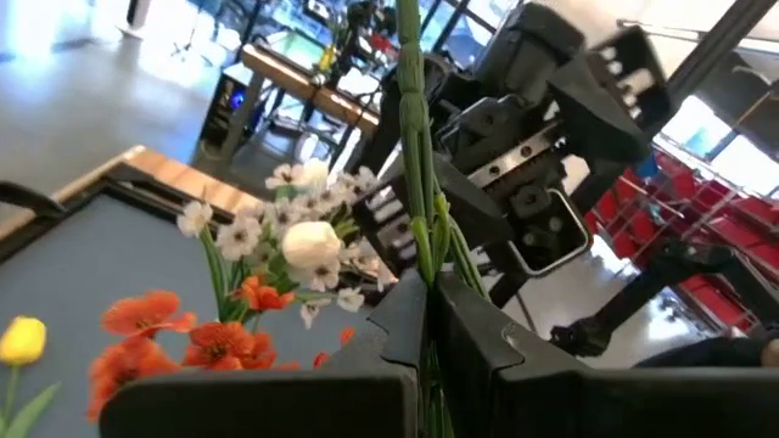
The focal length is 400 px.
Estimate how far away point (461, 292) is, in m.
0.090
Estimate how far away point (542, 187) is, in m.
0.226
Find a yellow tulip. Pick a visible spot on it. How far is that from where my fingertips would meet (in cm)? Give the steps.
Where the fingertips would meet: pixel (430, 291), depth ≈ 11.0 cm
Yellow tulip: pixel (22, 342), depth ≈ 39.9 cm
Forward = object depth − fingertip depth = 39.9 − 11.0 = 28.9 cm
Right of the fingertips ≈ -38.9 cm
Down from the fingertips ≈ 10.3 cm
Total distance = √(forward² + right² + down²) = √(28.9² + (-38.9)² + 10.3²) = 49.5 cm
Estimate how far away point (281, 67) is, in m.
1.829
